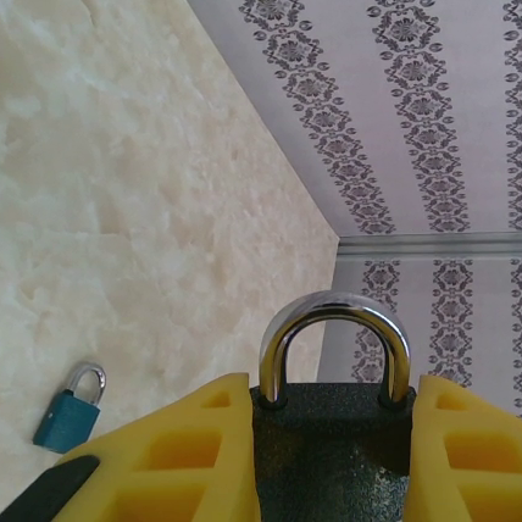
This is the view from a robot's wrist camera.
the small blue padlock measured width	3.4 cm
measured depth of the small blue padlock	32.5 cm
